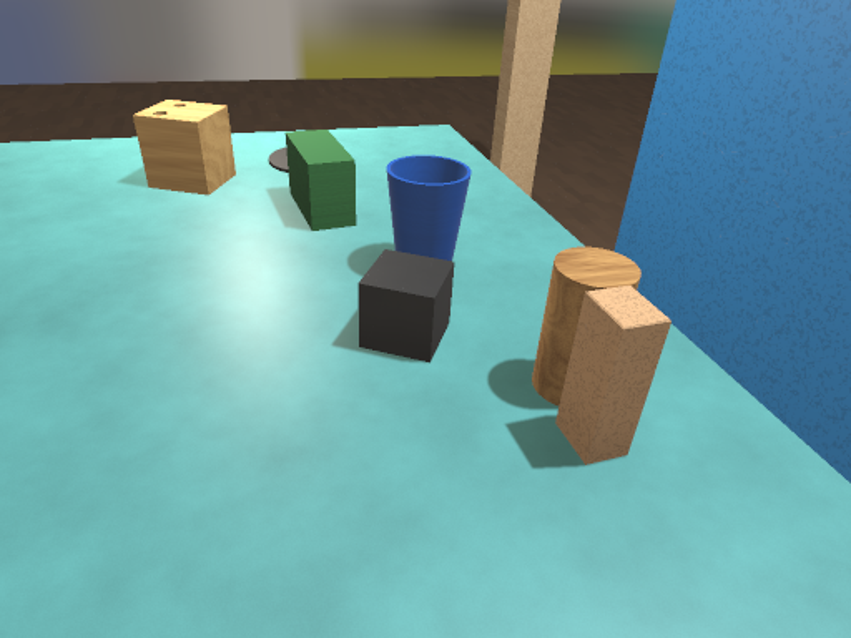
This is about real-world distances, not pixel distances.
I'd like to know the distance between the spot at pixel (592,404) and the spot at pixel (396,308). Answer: Approx. 14.1 cm
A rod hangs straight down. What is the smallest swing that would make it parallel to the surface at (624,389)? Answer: Approx. 0 deg
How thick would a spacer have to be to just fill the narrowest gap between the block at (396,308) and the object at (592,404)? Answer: Approx. 9.4 cm
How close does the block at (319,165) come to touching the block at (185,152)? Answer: Approx. 7.7 cm
